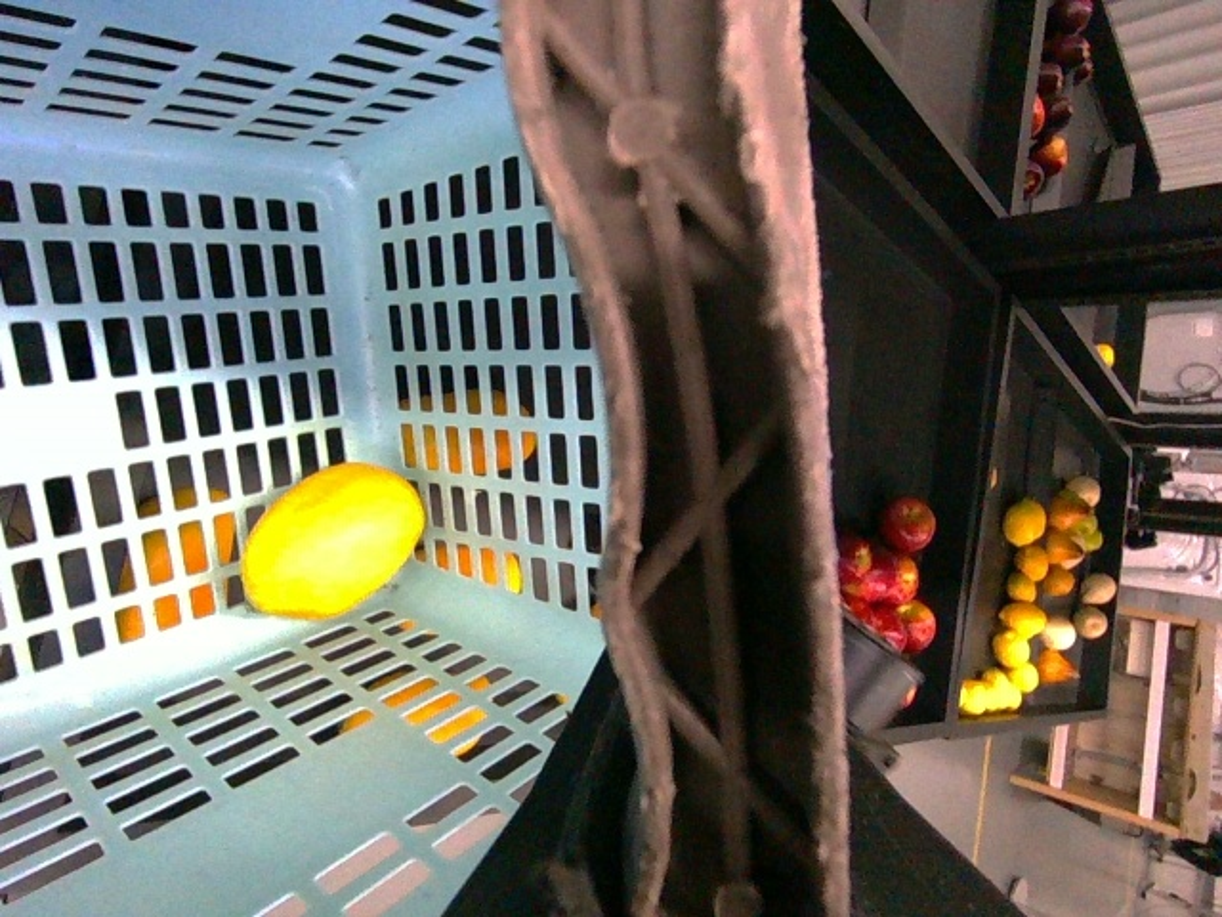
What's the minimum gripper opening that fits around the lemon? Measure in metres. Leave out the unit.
0.056
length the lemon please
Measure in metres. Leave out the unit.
0.081
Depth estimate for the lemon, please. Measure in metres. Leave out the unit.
0.307
